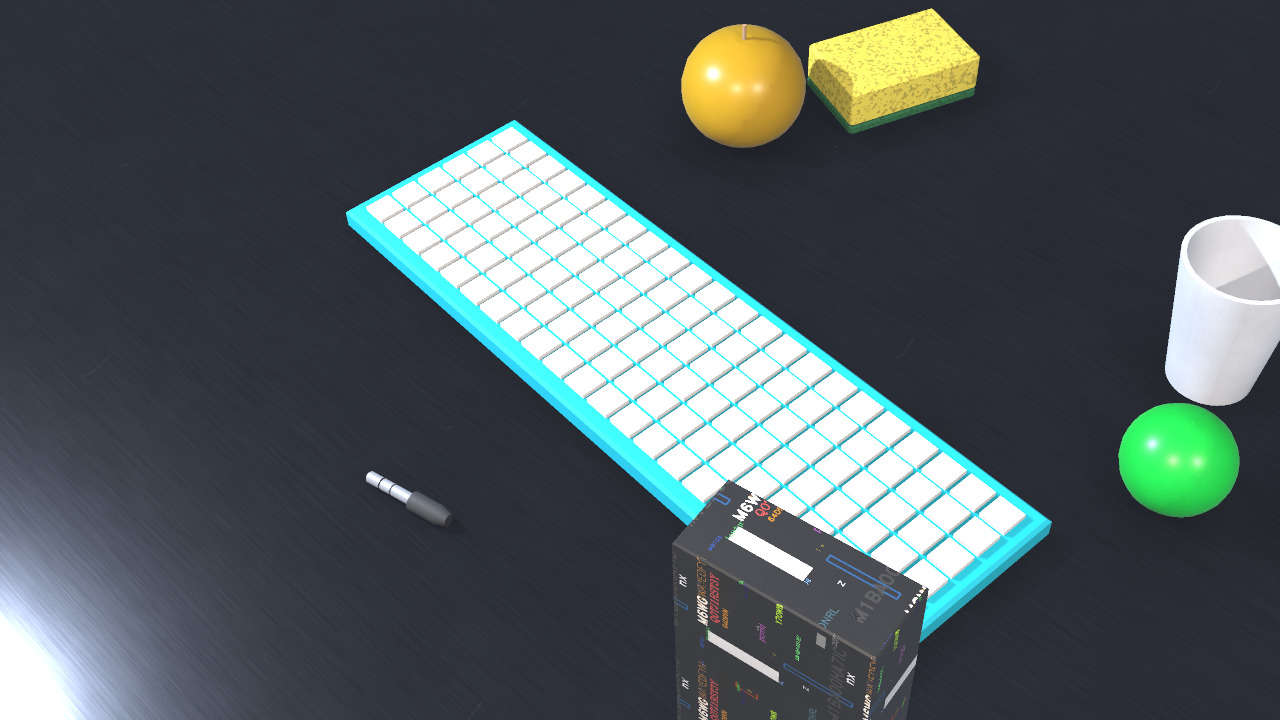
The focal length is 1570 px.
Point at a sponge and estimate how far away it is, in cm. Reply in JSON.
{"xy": [892, 70], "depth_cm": 99.3}
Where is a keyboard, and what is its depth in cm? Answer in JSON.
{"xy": [686, 366], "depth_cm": 85.1}
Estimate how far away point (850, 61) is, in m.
1.00
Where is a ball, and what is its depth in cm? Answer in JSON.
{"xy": [1178, 460], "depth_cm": 75.1}
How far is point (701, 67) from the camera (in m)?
0.96
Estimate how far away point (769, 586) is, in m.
0.55
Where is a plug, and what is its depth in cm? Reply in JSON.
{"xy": [413, 500], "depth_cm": 80.0}
